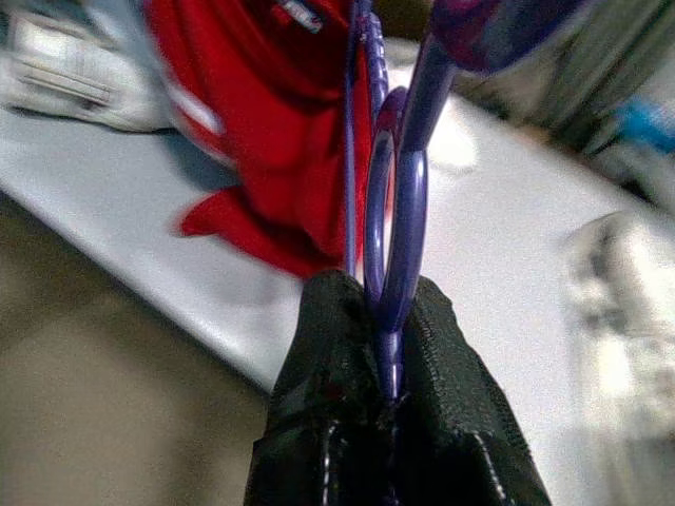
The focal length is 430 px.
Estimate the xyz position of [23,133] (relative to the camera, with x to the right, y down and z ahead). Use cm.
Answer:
(-18.1, -6.5, 24.1)

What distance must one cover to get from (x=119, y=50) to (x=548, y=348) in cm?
36.2

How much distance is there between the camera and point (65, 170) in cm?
23.5

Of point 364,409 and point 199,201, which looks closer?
point 364,409

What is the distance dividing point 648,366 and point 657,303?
81 millimetres

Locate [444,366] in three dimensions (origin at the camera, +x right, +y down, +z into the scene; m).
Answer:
(0.016, 0.018, 0.063)

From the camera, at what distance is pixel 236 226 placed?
0.24 meters

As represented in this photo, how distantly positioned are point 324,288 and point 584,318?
1.180ft

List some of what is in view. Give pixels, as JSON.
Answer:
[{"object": "purple hanger", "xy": [406, 200]}]

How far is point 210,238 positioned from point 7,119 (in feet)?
0.45

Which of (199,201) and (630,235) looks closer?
(199,201)

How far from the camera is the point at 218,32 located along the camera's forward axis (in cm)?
19.3

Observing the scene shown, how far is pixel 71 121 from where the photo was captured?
26.4 cm

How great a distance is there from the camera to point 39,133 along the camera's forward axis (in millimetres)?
247

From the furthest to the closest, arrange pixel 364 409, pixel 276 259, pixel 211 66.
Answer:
pixel 276 259 > pixel 211 66 > pixel 364 409

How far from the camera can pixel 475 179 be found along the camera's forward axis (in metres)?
0.51

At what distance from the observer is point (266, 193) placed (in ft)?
0.74

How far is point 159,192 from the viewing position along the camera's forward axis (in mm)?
253
